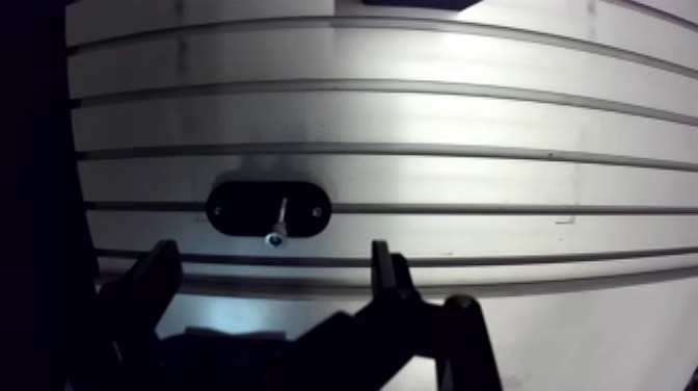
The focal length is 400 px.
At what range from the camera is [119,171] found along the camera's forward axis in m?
0.32

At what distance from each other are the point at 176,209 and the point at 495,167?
0.28 metres

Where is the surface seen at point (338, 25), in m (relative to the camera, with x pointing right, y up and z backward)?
(-0.005, 0.138, -0.282)

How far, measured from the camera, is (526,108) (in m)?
0.30

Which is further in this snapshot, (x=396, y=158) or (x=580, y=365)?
(x=580, y=365)

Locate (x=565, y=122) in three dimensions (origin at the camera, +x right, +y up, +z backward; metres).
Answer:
(0.190, 0.072, -0.299)

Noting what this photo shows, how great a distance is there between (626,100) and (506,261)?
0.19 m

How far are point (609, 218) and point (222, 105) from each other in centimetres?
36.9

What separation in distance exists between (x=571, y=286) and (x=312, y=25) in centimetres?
34.1

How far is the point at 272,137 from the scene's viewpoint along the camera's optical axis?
0.31 m

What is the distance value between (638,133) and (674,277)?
192 millimetres

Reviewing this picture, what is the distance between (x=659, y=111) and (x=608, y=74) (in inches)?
3.15

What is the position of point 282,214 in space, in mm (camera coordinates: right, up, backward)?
(-48, -6, -301)

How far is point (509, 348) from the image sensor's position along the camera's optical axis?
0.37 metres

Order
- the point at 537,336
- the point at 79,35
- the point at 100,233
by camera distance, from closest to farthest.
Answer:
the point at 79,35 < the point at 100,233 < the point at 537,336

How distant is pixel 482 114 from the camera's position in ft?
0.98

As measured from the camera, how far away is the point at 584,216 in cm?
32.8

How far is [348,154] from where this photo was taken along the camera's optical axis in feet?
1.03

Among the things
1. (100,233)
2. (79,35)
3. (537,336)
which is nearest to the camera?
(79,35)

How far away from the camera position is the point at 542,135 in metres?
0.30

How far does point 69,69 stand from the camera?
28.6 cm

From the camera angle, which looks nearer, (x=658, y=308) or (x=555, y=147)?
(x=555, y=147)

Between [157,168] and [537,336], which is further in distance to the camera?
[537,336]
